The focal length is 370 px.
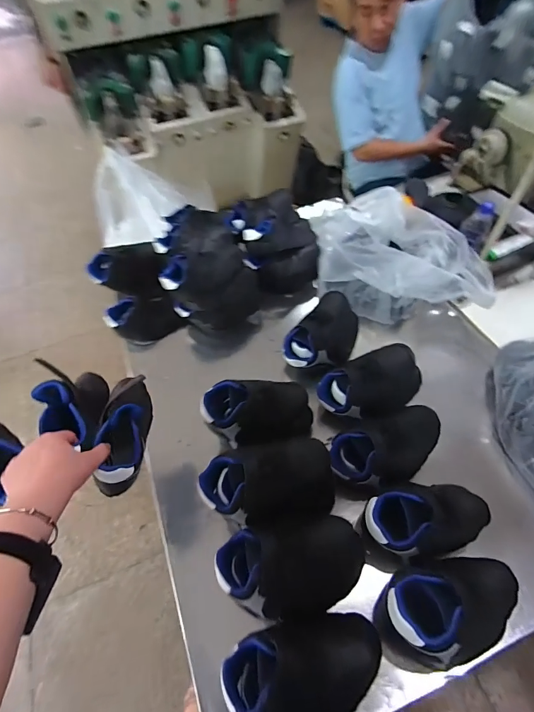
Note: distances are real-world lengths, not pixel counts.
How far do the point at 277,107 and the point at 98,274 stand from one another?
146.8 cm

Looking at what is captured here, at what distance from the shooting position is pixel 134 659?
3.827 feet

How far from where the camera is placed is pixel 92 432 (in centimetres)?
52.2

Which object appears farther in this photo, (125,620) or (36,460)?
(125,620)

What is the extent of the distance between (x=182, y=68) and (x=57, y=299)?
147.4cm

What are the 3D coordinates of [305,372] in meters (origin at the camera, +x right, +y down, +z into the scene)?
(0.092, 0.038, 0.882)

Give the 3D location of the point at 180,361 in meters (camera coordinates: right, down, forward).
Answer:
(-0.234, 0.015, 1.008)

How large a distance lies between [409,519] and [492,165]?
3.798ft

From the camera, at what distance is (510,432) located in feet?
2.260

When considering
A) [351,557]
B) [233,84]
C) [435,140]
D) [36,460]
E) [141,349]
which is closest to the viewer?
[36,460]

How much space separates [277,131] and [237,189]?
1.217 ft

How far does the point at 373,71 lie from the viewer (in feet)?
5.014

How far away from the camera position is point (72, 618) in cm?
122.1

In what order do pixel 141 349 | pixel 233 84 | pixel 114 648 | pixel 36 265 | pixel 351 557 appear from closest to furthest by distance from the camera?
pixel 351 557, pixel 141 349, pixel 114 648, pixel 233 84, pixel 36 265

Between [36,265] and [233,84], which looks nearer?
[233,84]

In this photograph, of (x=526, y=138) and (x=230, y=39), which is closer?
(x=526, y=138)

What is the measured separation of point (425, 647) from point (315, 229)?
97.3cm

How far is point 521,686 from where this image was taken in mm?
1023

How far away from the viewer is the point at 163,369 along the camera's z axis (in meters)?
0.982

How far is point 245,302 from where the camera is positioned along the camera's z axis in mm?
950

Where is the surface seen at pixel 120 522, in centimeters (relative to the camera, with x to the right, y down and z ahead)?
(-53.8, 61.5, 136.5)

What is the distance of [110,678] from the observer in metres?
1.146

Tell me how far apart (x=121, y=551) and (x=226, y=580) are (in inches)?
40.19
